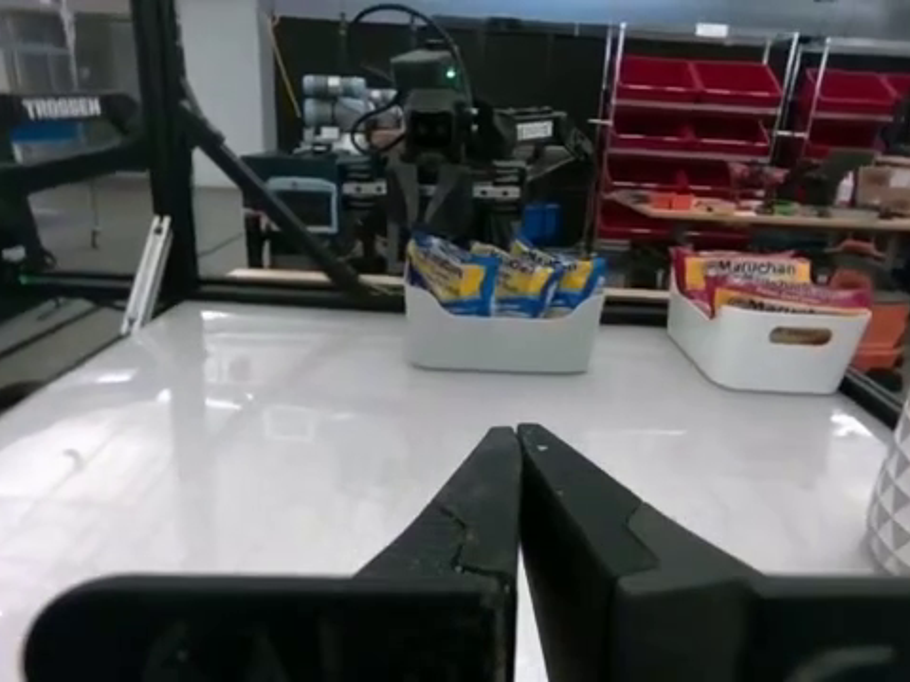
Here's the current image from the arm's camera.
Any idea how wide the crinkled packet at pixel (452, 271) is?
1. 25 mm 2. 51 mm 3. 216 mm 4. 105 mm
2
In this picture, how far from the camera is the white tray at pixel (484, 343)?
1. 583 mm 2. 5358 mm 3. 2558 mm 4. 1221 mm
1
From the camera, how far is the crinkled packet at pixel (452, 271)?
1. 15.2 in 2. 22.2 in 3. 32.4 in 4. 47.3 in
2
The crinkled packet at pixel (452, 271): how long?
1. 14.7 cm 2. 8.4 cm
2
